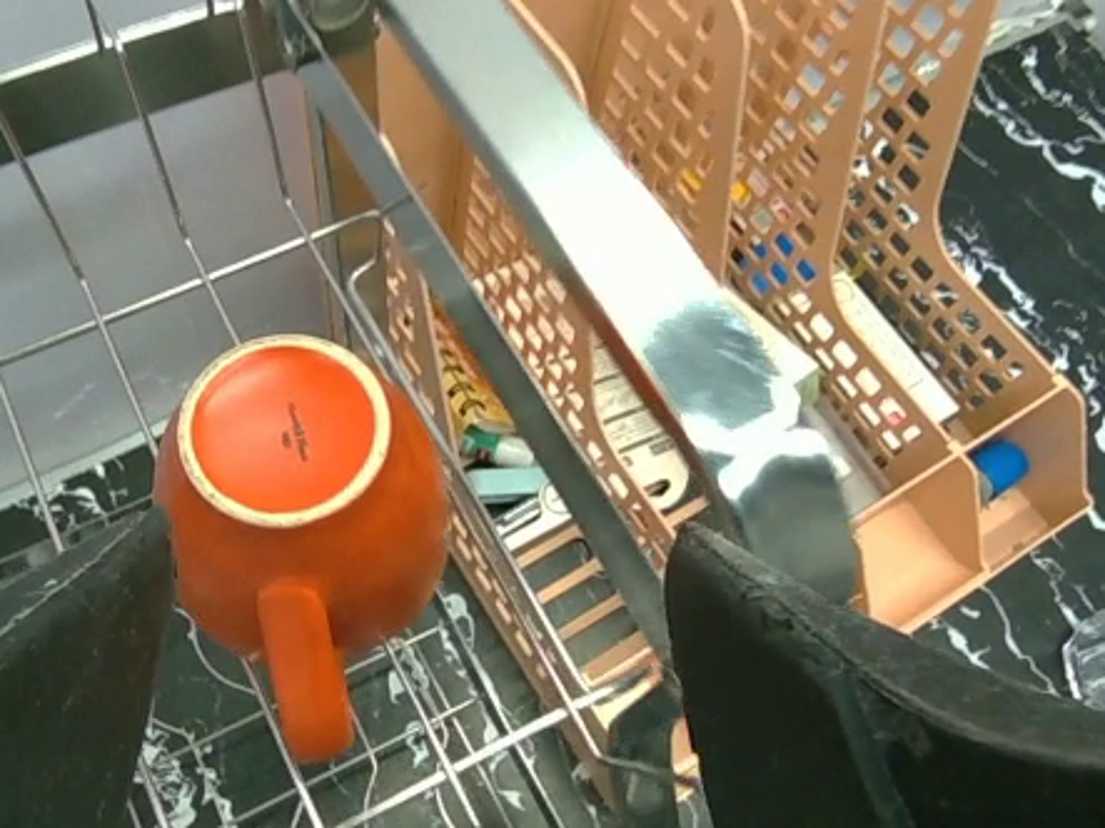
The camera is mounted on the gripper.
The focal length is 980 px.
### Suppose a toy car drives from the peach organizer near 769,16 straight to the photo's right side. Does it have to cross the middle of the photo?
no

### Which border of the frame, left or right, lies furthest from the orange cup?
right

